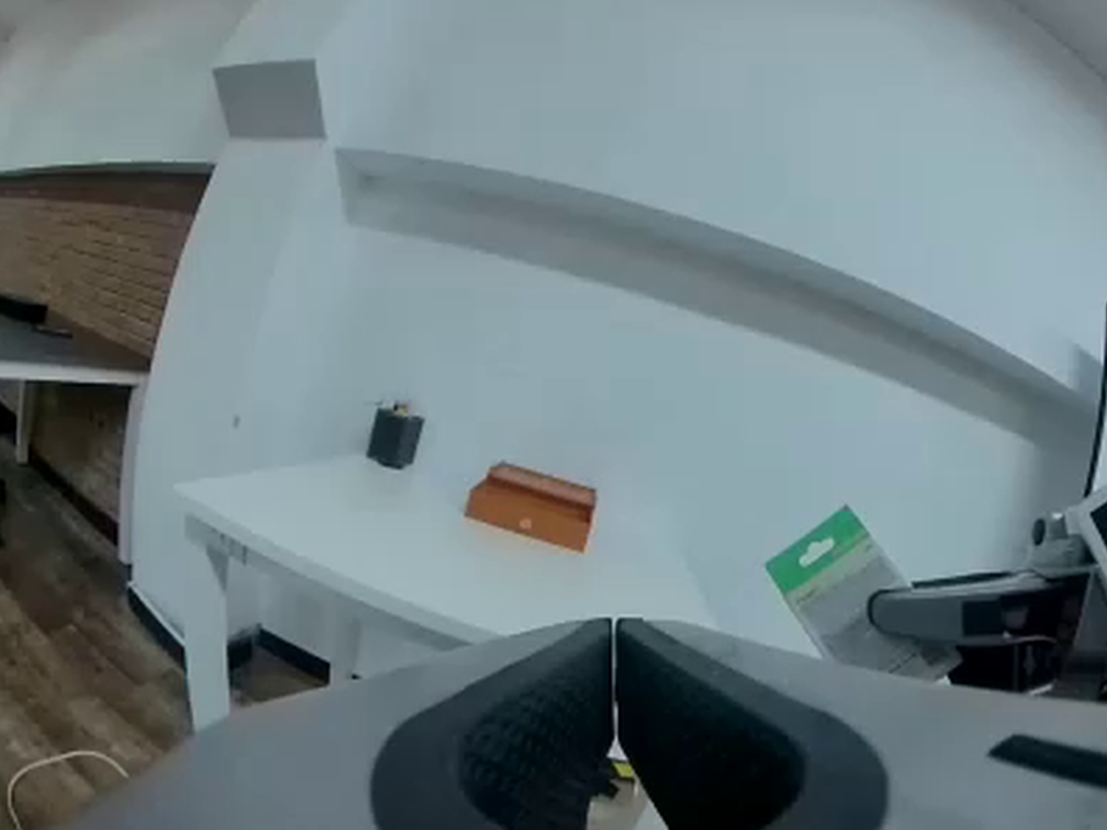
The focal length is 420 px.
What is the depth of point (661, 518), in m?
1.076
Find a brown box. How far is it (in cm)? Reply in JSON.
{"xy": [532, 510], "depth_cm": 80.0}
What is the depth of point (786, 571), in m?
0.264
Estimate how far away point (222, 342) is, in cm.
86.0
